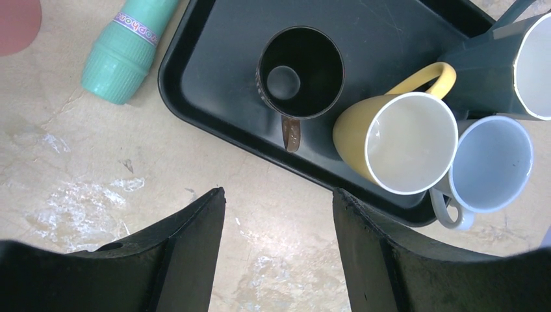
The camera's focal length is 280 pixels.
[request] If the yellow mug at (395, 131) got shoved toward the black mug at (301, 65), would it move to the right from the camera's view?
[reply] no
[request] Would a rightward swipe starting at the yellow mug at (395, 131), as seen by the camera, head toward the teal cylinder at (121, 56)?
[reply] no
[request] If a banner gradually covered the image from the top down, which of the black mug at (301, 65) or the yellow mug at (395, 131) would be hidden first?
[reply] the black mug
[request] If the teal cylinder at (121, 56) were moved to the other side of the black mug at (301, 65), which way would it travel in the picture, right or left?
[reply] right
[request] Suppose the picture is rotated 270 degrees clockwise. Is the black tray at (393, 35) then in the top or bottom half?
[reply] top
